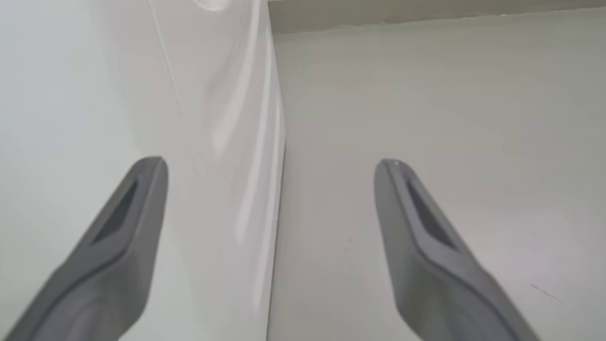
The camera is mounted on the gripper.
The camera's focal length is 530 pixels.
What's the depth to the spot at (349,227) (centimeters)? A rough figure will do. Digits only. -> 67
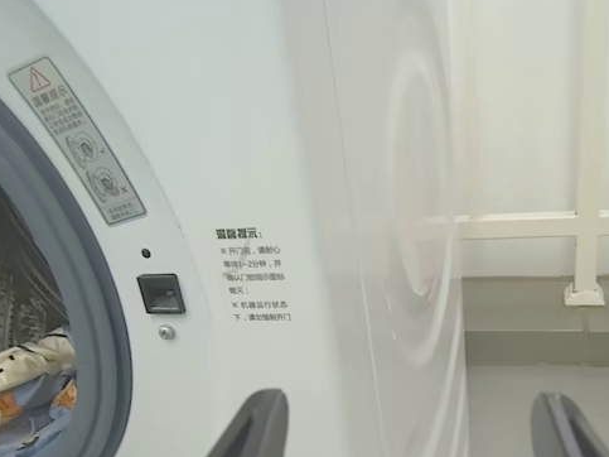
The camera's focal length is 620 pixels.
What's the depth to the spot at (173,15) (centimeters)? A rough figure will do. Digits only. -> 27
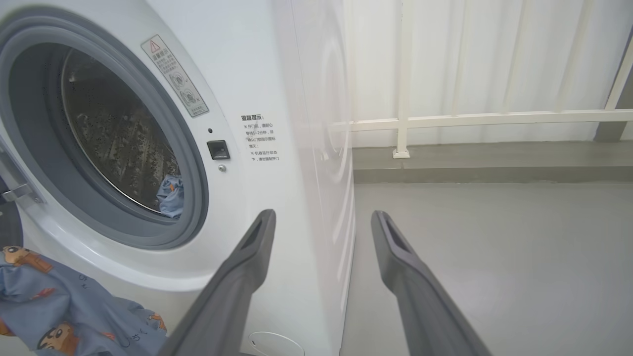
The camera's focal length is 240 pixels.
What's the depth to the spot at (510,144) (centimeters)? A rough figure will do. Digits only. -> 112
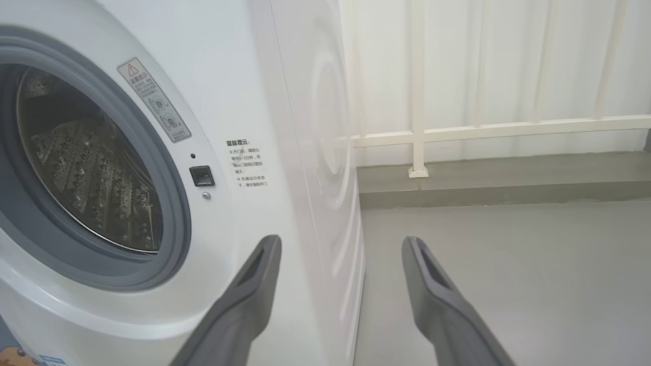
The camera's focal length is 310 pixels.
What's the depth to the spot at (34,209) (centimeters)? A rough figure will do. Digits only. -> 47
